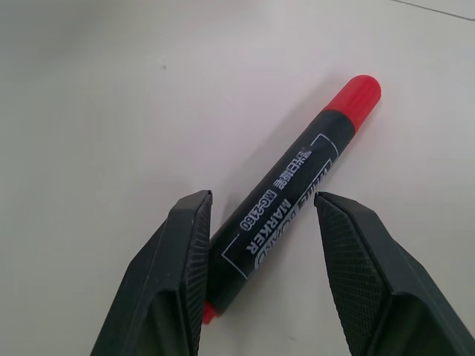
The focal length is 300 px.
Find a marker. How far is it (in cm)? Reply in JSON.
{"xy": [246, 237], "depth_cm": 10.1}
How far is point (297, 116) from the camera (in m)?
0.14
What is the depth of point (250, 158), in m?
0.12
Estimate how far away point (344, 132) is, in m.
0.12
